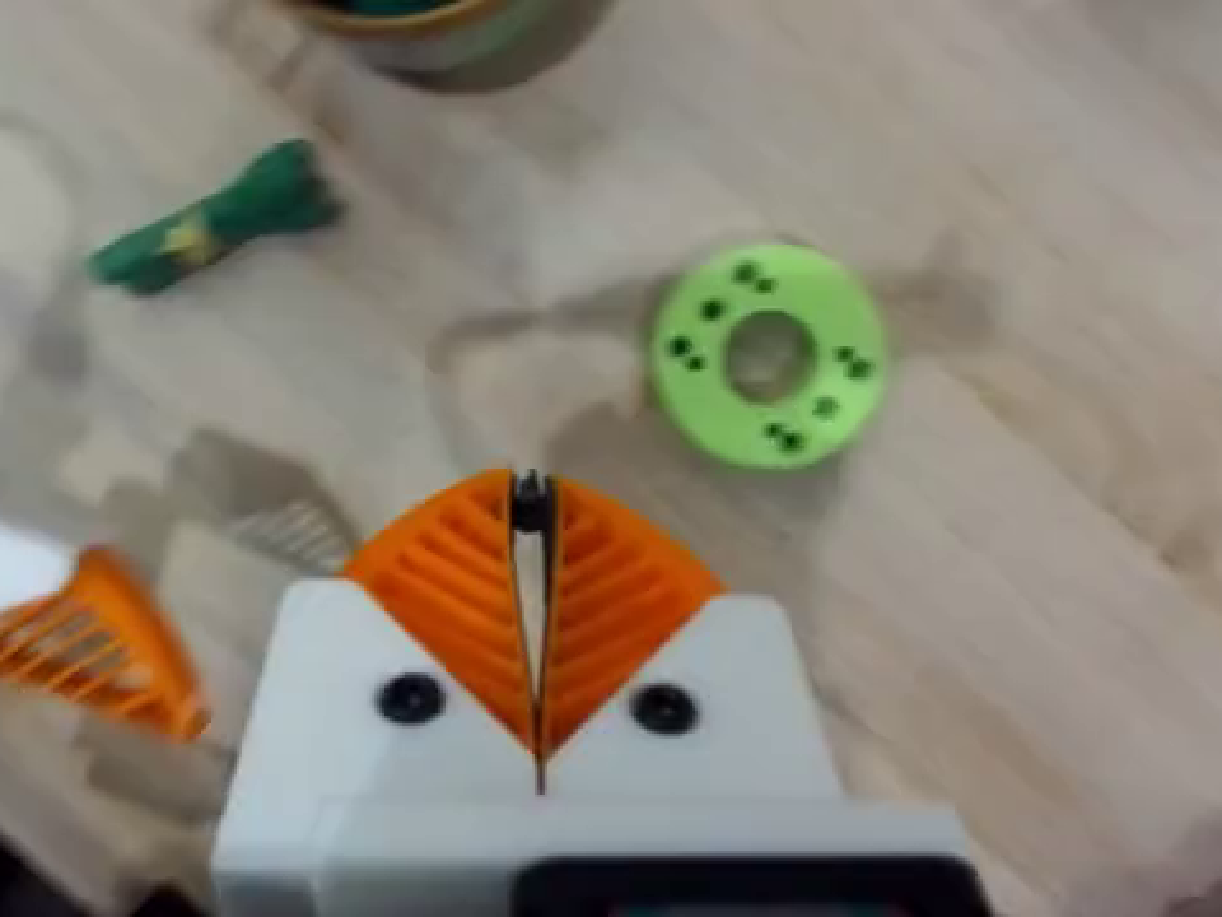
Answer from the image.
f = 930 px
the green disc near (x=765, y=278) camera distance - 35.7cm.
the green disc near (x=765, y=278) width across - 9.0cm.
